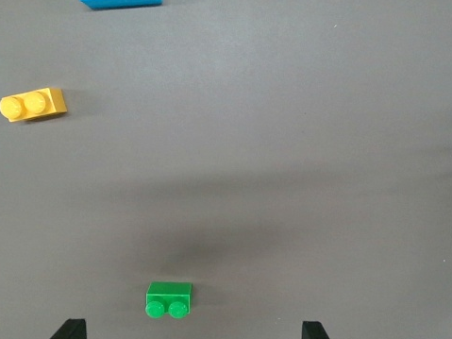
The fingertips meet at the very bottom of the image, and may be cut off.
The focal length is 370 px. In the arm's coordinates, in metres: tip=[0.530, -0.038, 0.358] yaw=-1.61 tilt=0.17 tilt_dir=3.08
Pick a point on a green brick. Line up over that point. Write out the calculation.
Green brick: pixel (170, 298)
Going straight down, the gripper lands at: (212, 167)
Error right in the picture ≈ -0.066 m
Error up in the picture ≈ -0.185 m
Picture right, in the arm's axes = (cos(yaw), sin(yaw)) = (cos(-1.61), sin(-1.61)) = (-0.039, -0.999)
Picture up, in the arm's axes = (-sin(yaw), cos(yaw)) = (0.999, -0.039)
Move = error right × picture right + error up × picture up = -0.066 × (-0.039, -0.999) + (-0.185) × (0.999, -0.039) = (-0.182, 0.073) m
New position = tip + move = (0.530, -0.038) + (-0.182, 0.073) = (0.348, 0.035) m
Distance to move = √((-0.182)² + 0.073²) = 0.196 m
Lined up already (within 0.02 m)? 0.196 ≥ 0.02, so no
